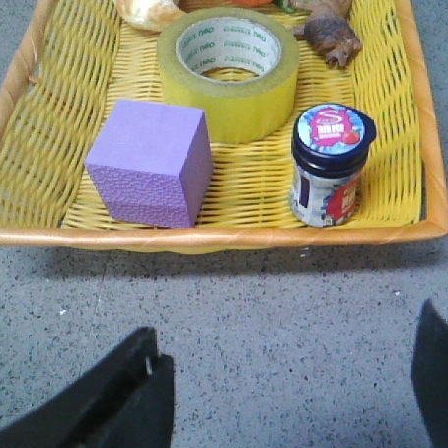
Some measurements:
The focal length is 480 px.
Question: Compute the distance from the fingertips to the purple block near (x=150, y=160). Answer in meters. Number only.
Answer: 0.211

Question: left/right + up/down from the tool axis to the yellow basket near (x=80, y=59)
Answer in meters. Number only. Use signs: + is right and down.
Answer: (-0.172, -0.057)

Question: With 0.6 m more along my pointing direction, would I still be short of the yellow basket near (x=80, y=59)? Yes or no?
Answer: No.

